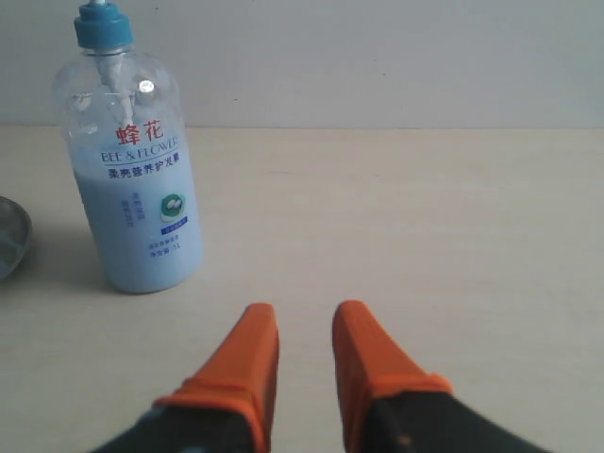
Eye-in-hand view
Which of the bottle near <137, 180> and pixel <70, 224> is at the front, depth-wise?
the bottle near <137, 180>
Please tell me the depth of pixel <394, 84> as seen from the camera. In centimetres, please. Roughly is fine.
about 64 centimeters
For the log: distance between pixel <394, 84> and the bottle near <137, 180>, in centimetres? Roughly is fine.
about 42 centimeters
